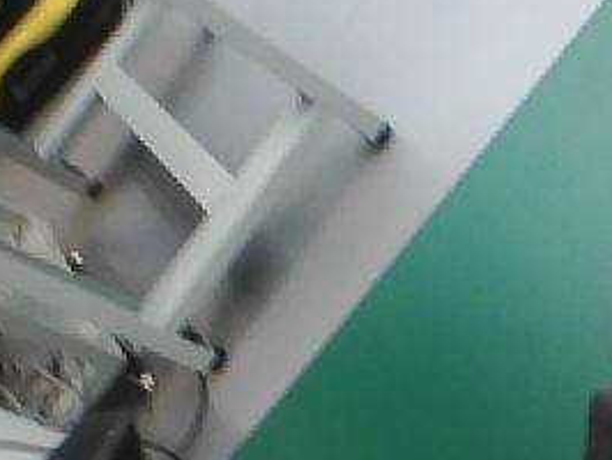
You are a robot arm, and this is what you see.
**Question:** I want the depth gap: how far behind the point at column 240, row 136 is the point at column 235, row 3?
**Answer:** 48 cm.

**Question:** I'm trying to tell which is farther from the camera, the point at column 212, row 382 or the point at column 380, row 332.
**Answer:** The point at column 212, row 382.

**Question:** Say whether the point at column 516, row 143 is located less than 130 cm from the camera that shot this.
**Answer:** Yes.

**Question:** How far is the point at column 5, row 95 from me, looking through this camera?
**Answer:** 365 cm.

**Question:** Give me the range from the camera to the point at column 316, row 267.
**Answer:** 227 cm.

**Question:** Now find how far the point at column 235, row 3 is from the point at column 316, row 267.
**Answer:** 114 cm.

**Question:** What's the 3D distance the point at column 240, row 136 to the point at column 516, row 143?
**Answer:** 198 cm.

